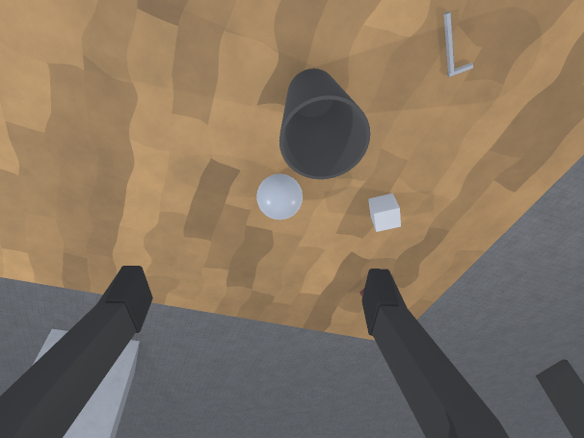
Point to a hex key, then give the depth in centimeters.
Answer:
(450, 48), 35.1 centimeters

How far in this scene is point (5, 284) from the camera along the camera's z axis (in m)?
1.56

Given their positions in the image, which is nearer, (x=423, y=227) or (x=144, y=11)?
(x=144, y=11)

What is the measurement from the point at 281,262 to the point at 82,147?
31.0 centimetres

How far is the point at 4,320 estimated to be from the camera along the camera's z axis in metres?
1.73

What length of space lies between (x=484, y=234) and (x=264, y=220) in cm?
33.4

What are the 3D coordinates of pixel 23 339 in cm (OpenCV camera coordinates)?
(-144.9, 65.3, 184.1)

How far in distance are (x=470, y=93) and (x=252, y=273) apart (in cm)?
38.8

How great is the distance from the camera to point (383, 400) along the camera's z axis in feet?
8.45

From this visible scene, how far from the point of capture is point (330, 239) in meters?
0.52

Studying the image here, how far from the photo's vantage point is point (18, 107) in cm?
37.0

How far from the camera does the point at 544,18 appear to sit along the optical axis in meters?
0.34

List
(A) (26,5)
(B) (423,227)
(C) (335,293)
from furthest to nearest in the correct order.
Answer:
(C) (335,293)
(B) (423,227)
(A) (26,5)

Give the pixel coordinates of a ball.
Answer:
[279, 196]

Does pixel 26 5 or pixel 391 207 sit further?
pixel 391 207

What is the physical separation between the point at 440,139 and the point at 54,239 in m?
0.54

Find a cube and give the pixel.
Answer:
(384, 212)

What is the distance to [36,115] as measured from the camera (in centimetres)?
37.7

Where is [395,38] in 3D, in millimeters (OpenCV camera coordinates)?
(103, -179, 348)

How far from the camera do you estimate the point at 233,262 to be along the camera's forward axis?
1.769ft

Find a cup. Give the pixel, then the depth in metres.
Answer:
(322,127), 0.373 metres
